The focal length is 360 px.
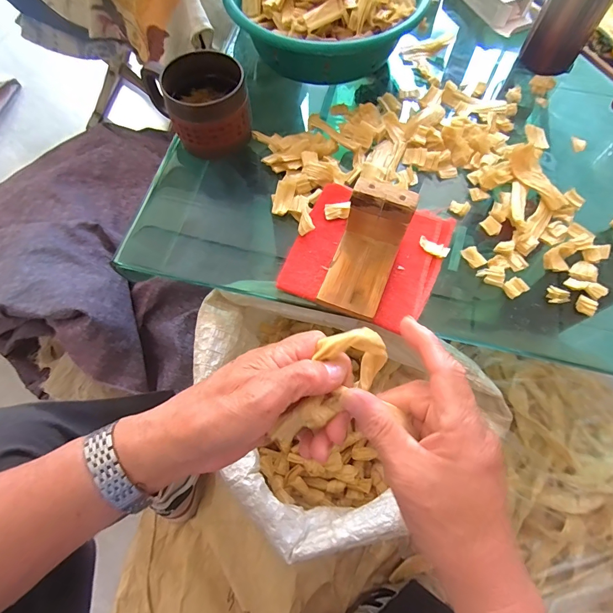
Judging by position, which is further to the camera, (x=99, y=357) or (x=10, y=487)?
(x=99, y=357)

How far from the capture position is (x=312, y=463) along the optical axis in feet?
1.45

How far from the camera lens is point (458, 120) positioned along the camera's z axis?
47.2cm

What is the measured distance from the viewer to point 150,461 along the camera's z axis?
229mm

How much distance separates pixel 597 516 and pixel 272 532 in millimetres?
494

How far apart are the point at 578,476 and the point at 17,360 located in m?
0.98

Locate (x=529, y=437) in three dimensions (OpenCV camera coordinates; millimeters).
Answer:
(362, 212, 592)

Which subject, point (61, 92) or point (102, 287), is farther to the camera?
point (61, 92)

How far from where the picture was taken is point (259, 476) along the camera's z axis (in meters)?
0.36

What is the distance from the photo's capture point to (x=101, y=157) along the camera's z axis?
658 millimetres

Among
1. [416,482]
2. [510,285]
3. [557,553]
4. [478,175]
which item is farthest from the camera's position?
[557,553]

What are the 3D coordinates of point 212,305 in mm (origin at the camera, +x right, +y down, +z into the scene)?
(-107, -1, 413)

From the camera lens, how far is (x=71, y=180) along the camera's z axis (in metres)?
0.65

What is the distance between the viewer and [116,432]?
230 mm

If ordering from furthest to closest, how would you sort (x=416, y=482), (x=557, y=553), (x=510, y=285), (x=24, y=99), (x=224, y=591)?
(x=24, y=99) > (x=224, y=591) > (x=557, y=553) > (x=510, y=285) > (x=416, y=482)

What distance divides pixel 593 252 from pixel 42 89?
4.929 ft

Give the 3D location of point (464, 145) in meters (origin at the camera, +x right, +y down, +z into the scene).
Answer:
(0.194, -0.198, 0.448)

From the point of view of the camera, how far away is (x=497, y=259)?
39.4cm

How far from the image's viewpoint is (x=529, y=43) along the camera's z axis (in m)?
0.52

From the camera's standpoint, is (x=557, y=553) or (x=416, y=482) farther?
(x=557, y=553)

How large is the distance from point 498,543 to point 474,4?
744 millimetres

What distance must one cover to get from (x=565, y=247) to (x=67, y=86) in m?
1.42

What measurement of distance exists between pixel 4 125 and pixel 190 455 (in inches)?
53.50
